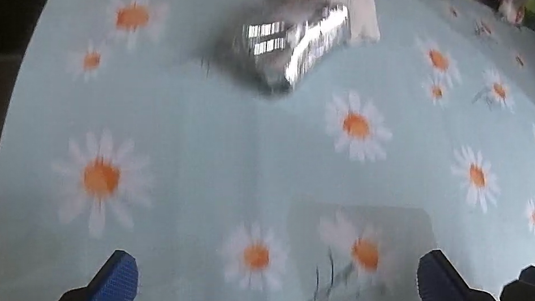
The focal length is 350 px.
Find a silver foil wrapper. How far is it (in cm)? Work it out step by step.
Position in the image: (276, 51)
Opposite edges: (278, 8), (308, 72)
Size in the image = √((308 − 278)² + (72 − 8)²) = 71 px
Real size ≈ 4.8 cm
Distance = focal length × real size / size in the image = 350 × 4.8 / 71 = 23.7 cm
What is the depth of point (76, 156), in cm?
18.8
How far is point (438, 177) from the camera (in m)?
0.272
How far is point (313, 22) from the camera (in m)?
0.221
